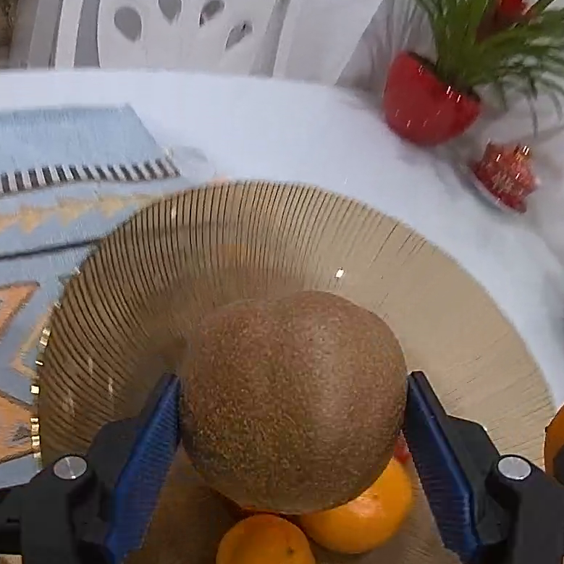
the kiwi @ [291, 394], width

Approximately 5.1cm.

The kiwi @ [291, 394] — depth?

Approximately 8.7cm.

